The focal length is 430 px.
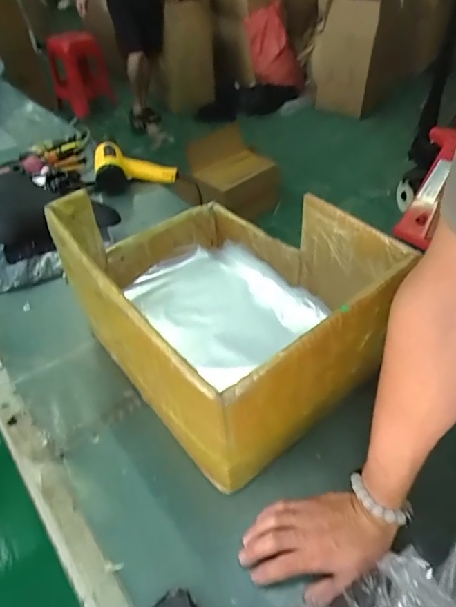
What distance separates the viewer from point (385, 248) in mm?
505

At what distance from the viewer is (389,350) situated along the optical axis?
0.381 m

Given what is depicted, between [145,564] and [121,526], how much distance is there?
0.169 feet

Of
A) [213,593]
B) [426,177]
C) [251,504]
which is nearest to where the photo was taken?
[213,593]

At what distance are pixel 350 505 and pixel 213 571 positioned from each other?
0.165 meters

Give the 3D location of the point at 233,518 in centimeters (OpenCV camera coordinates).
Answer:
(0.7, 25.4, 50.3)

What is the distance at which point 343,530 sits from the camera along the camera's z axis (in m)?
0.440

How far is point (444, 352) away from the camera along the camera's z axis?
35.2 centimetres

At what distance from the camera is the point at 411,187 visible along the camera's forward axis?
6.939ft

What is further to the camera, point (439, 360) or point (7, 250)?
point (7, 250)

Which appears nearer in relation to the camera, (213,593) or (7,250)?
(213,593)

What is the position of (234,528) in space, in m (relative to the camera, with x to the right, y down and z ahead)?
(0.008, 0.261, 0.494)

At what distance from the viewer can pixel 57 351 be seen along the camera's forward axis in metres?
0.706

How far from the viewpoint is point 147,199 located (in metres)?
1.012

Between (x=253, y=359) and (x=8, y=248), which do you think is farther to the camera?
(x=8, y=248)

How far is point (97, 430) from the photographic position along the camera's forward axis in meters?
0.584

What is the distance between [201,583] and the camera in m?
0.452

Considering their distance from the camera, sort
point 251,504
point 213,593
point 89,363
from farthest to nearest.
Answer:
point 89,363, point 251,504, point 213,593

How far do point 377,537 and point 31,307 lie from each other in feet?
2.051

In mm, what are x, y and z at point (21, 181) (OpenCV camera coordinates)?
(-416, -247, 857)

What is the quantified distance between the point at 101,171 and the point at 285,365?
76.7 cm

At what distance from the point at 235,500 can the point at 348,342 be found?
0.239m

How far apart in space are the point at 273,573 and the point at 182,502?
0.133 meters
